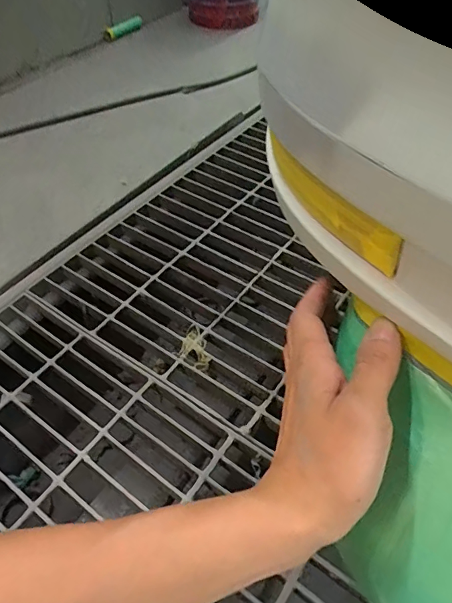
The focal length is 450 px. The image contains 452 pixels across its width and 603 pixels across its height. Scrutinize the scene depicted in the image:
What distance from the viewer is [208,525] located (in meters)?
0.23

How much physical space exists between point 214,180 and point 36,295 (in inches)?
19.38

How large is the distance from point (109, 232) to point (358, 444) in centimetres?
75.9

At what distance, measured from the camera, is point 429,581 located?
24.9 cm

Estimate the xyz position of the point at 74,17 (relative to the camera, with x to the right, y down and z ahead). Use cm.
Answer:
(-45.7, -85.8, 136.4)

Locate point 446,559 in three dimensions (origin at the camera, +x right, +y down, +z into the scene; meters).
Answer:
(0.119, 0.139, 0.244)

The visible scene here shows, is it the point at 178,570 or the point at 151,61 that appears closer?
the point at 178,570

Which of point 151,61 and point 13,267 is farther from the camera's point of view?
point 151,61

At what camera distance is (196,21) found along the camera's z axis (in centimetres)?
168.7

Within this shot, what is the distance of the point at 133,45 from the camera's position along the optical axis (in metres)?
1.58

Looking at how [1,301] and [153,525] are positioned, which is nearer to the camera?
[153,525]

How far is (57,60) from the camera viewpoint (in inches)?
53.36

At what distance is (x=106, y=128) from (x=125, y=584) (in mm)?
1090

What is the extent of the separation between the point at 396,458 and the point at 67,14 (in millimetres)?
1536

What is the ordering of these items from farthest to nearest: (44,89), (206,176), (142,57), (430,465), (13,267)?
(142,57), (44,89), (206,176), (13,267), (430,465)

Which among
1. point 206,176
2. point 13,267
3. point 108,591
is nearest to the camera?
point 108,591

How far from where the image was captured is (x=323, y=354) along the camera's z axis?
0.861 feet

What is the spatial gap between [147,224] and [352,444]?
0.80m

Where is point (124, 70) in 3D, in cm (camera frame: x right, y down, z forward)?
(-35.2, -80.3, 157.2)

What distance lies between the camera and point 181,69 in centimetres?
173.5

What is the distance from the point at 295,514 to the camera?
223 millimetres

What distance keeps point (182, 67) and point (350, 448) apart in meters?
1.81

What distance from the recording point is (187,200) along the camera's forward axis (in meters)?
1.04
